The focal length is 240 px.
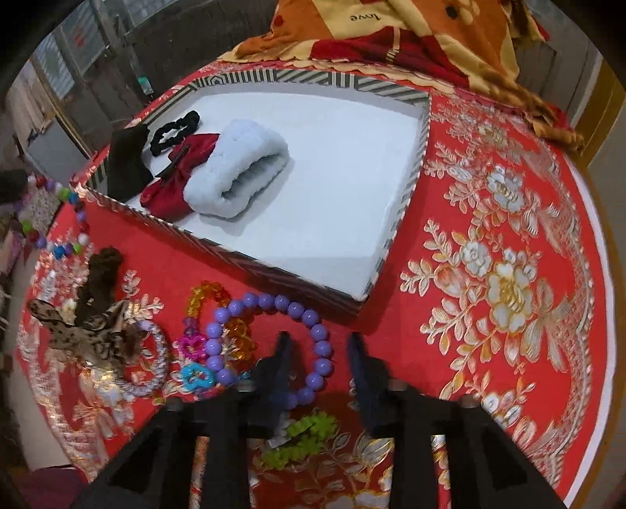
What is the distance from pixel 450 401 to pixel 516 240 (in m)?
0.159

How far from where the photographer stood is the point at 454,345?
0.123 meters

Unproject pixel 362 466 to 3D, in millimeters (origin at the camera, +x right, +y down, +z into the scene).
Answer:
(26, 104, 101)

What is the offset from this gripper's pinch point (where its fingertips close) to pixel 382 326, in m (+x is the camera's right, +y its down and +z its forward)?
(0.037, -0.009, 0.002)

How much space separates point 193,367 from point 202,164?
0.177 meters

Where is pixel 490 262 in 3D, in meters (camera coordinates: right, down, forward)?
(0.126, -0.011, 0.140)

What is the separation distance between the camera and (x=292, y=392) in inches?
4.62

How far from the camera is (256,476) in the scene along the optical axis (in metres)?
0.102

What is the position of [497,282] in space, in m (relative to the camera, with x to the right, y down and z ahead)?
(0.127, 0.003, 0.134)

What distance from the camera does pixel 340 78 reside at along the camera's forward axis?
19.4 cm

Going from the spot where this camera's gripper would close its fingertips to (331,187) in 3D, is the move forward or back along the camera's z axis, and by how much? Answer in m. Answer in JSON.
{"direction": "forward", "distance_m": 0.037}

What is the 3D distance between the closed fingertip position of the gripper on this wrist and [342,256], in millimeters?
54

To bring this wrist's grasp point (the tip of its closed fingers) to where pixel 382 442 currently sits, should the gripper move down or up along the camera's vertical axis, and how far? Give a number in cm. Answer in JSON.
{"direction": "down", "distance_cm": 5.3}

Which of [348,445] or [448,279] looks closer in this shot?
[348,445]

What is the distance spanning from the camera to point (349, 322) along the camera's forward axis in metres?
0.134

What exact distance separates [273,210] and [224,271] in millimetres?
54

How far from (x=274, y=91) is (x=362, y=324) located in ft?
0.959

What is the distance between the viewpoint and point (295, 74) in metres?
0.206

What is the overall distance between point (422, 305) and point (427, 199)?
8.4cm

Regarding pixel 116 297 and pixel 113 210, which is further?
pixel 113 210

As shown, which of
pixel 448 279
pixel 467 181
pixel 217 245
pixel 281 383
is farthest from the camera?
pixel 467 181

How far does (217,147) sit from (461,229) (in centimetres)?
18.6

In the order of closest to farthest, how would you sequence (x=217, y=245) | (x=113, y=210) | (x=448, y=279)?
1. (x=217, y=245)
2. (x=448, y=279)
3. (x=113, y=210)

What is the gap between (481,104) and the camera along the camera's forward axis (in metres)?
0.232

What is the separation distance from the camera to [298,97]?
226 mm

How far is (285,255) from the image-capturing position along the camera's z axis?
0.149 metres
